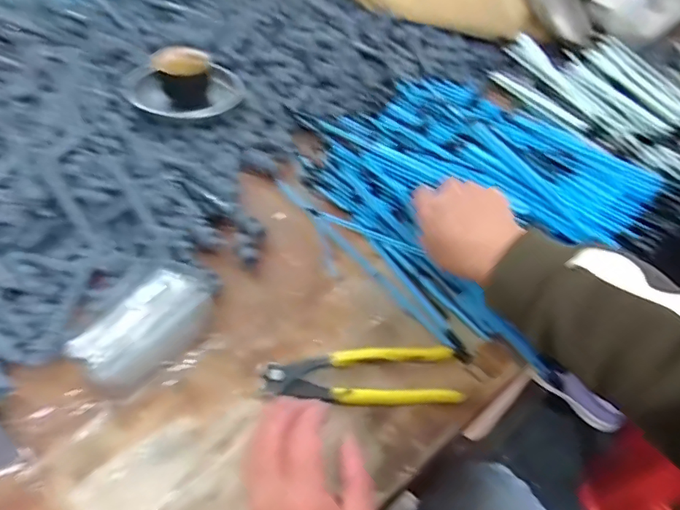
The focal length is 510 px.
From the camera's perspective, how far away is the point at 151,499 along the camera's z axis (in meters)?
0.361

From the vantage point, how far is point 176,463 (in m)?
0.382

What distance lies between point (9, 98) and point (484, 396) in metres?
0.601

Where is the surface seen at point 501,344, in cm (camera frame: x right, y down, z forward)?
(14.3, 7.9, 44.7)

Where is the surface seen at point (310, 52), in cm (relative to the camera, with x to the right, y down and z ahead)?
(-4.0, -27.4, 70.1)

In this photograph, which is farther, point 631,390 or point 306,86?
point 306,86

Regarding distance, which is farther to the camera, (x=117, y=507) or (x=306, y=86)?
(x=306, y=86)

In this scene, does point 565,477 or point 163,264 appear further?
point 565,477

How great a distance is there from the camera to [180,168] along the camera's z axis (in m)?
0.572

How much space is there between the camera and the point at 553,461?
3.613 ft

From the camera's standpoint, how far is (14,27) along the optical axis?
701mm

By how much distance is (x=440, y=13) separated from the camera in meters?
0.766

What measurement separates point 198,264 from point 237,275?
0.129 ft

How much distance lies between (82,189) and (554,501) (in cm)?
112.4

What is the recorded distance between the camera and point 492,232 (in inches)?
15.86

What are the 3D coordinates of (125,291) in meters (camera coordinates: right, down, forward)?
(-0.190, 0.033, 0.456)

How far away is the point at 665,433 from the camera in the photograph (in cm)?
32.9

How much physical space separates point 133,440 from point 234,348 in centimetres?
10.7

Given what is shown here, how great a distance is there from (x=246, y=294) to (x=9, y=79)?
411mm

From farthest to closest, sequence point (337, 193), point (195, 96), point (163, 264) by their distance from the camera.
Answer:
point (195, 96)
point (337, 193)
point (163, 264)

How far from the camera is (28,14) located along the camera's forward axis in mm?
733

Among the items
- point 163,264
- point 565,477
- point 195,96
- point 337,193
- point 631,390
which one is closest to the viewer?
point 631,390

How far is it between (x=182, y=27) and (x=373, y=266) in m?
0.509
